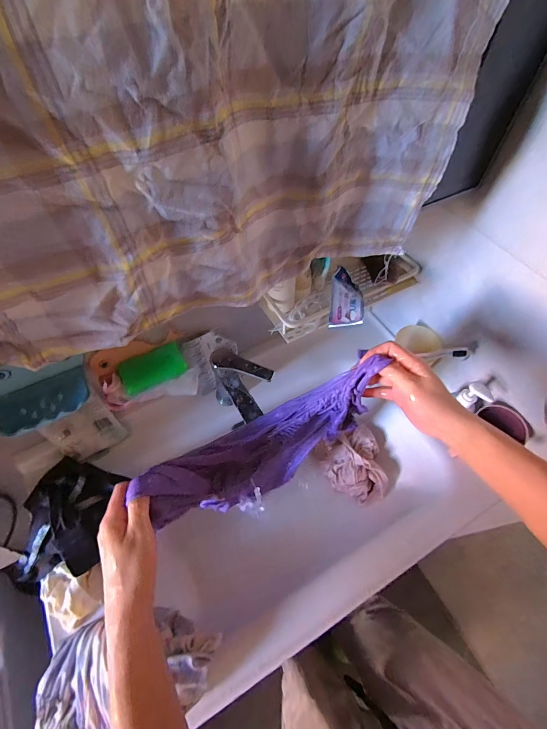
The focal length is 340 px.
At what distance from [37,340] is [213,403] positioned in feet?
1.49

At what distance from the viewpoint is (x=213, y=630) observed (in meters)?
0.59

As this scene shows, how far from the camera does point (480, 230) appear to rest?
513mm

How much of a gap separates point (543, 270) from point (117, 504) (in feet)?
1.98

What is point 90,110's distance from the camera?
0.614 feet

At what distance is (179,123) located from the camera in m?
0.21

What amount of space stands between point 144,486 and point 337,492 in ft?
1.52

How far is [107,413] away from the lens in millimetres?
633

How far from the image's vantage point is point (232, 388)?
606 millimetres

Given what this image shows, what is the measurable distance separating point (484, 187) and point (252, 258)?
0.38 meters

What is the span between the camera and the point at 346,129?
0.29 metres

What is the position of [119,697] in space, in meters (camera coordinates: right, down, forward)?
(-0.132, 0.285, 0.293)

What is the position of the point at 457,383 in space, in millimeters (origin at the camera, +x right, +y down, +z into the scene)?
(357, 37, 664)

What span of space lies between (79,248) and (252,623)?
2.172ft

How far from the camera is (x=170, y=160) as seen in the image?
0.738 feet

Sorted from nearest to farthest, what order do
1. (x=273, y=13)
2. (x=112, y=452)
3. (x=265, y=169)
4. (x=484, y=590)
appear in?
(x=273, y=13) < (x=265, y=169) < (x=112, y=452) < (x=484, y=590)

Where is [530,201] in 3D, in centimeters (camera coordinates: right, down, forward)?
(32.8, -20.8, 43.6)

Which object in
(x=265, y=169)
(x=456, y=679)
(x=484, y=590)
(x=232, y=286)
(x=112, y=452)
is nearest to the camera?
(x=265, y=169)

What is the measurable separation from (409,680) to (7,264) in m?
0.65

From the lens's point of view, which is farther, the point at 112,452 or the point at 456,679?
the point at 112,452

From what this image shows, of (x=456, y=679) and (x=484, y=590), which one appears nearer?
(x=456, y=679)

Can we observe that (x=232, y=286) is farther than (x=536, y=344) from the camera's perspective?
No

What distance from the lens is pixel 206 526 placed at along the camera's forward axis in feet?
2.21
